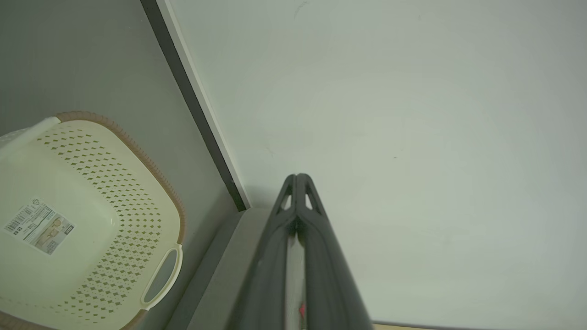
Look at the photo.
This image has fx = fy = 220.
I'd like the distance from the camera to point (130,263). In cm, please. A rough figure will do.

39

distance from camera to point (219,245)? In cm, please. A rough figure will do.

62

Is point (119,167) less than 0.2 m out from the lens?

no

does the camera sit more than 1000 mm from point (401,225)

no

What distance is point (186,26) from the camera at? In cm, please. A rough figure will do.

49

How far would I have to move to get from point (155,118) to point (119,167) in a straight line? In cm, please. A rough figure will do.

22

